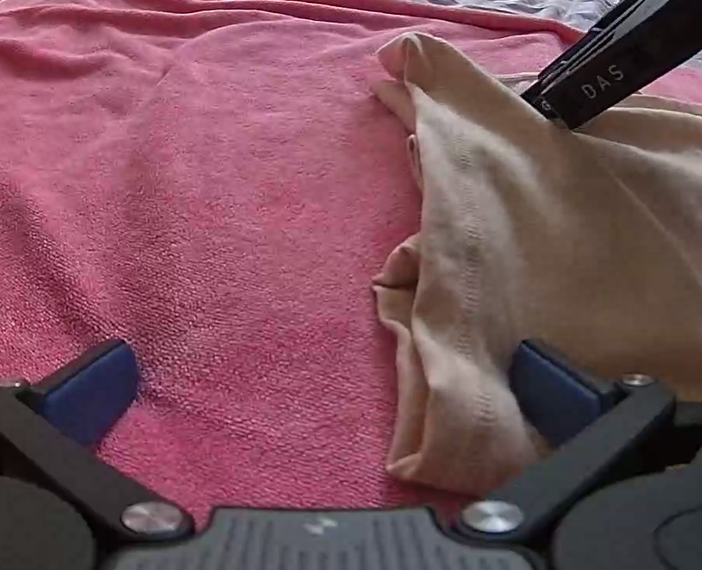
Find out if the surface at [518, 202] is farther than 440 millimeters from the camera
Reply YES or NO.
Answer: NO
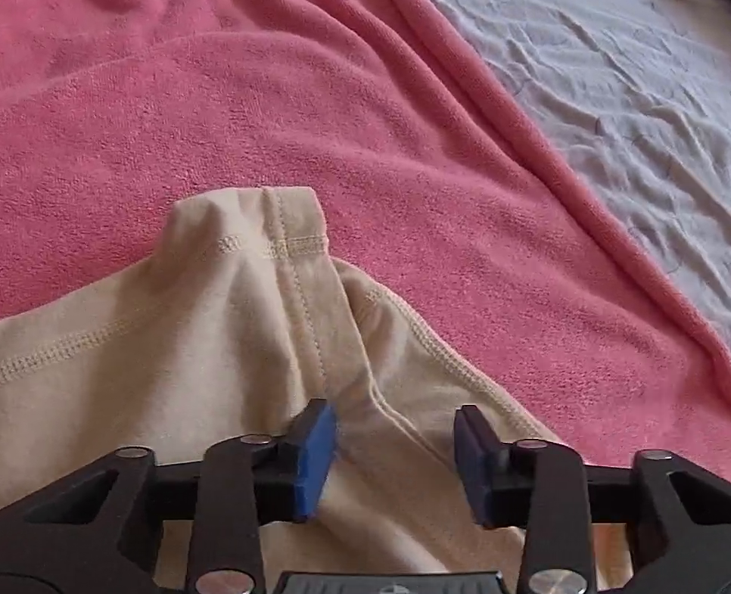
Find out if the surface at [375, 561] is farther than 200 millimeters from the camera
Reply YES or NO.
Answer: NO
